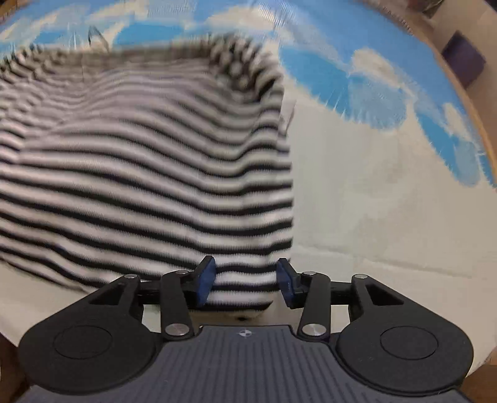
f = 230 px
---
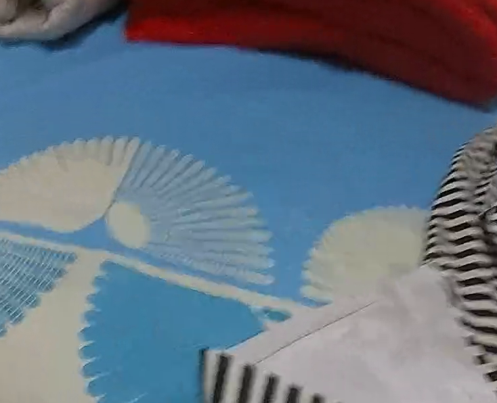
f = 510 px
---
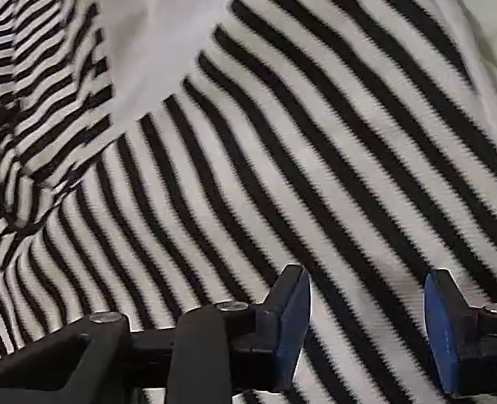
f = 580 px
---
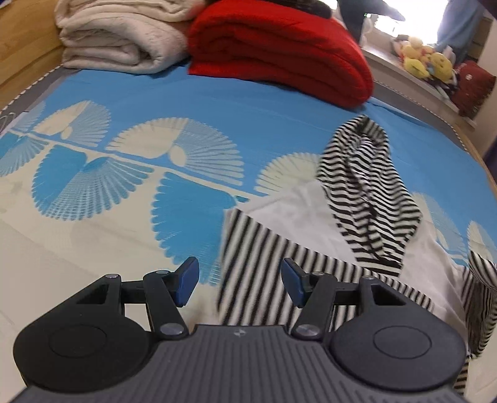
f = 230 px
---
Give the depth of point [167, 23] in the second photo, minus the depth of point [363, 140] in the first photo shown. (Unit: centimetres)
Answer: 39 cm
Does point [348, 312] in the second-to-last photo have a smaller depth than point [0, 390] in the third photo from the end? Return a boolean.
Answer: True
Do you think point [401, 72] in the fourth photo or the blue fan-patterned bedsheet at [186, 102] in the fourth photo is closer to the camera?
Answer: The blue fan-patterned bedsheet at [186, 102] in the fourth photo
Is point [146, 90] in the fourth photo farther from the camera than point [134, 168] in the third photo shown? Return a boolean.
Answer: True
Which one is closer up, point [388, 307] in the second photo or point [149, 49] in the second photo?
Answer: Point [388, 307] in the second photo
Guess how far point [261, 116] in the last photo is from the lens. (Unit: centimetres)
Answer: About 52 cm
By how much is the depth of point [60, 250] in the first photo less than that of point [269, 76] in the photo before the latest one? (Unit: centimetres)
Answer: 10 cm
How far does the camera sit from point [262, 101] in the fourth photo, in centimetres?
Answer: About 56 cm
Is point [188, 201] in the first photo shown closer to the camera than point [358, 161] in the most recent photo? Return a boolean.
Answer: True
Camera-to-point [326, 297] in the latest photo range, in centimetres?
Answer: About 8 cm
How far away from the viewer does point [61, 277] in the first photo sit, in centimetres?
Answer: About 15 cm
